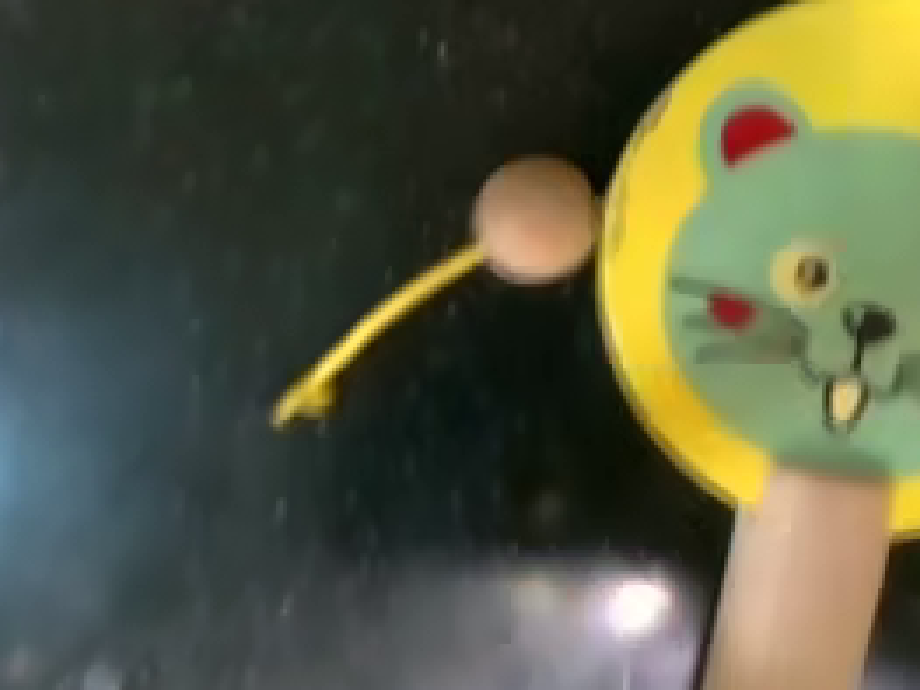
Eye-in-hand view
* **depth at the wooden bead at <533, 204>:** 4 inches
